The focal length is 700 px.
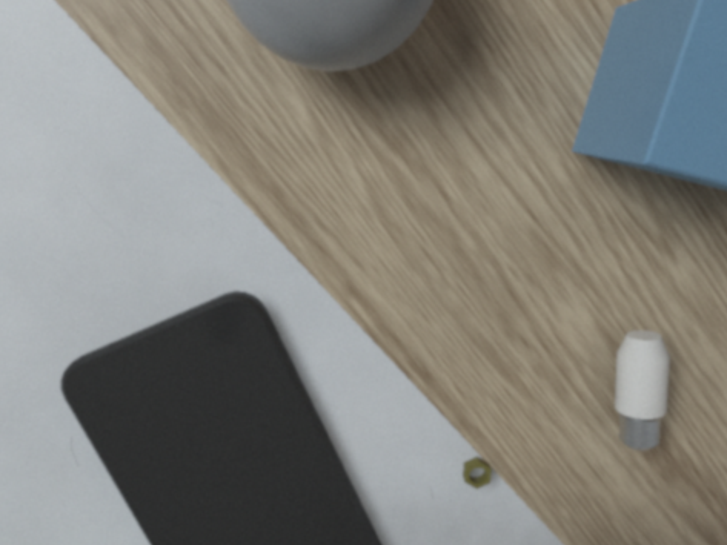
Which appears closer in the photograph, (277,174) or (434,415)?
(277,174)

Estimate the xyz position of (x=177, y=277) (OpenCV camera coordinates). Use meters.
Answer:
(-0.064, 0.002, 0.242)

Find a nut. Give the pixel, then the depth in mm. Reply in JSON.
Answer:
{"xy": [478, 479], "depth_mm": 261}

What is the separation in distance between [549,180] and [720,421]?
114mm

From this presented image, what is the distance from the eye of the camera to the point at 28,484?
25.8 centimetres

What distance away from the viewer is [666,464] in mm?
265

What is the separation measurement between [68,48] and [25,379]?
0.379 ft

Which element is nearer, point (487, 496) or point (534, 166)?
point (534, 166)

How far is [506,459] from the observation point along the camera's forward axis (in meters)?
0.262

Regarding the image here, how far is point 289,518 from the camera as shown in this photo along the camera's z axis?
25.6cm

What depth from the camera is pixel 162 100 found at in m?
0.230

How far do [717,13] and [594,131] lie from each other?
0.054m

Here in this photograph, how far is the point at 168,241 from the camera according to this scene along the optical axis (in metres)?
0.240

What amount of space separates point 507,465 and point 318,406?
7.5 centimetres

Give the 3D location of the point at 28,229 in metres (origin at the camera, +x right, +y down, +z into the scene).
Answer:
(-0.113, -0.014, 0.237)

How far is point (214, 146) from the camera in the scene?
23.3 cm

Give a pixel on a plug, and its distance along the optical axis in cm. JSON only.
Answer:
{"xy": [641, 389], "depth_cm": 23.9}

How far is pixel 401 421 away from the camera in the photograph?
25.7cm

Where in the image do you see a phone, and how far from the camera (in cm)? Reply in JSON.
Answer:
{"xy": [240, 485], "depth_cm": 25.2}
